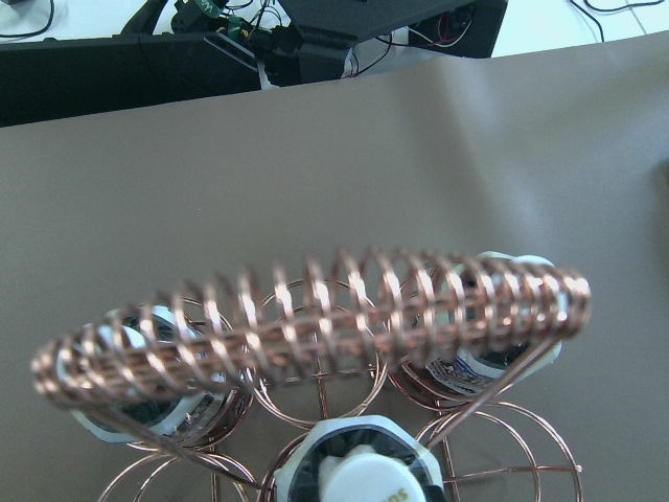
Input: Which lies at the greater depth: pixel column 325, row 442 or pixel column 100, row 150?
Output: Pixel column 100, row 150
Input: Work out how far pixel column 431, row 194 is from the camera's viewpoint. Report lengths in meters.
Output: About 0.455 m
Input: does pixel column 527, row 35 sit closer to the lens than pixel column 418, row 246 does
(Y/N)
Output: N
Input: Let me know the depth of pixel column 653, row 478. Report lengths in meters.
Output: About 0.362 m
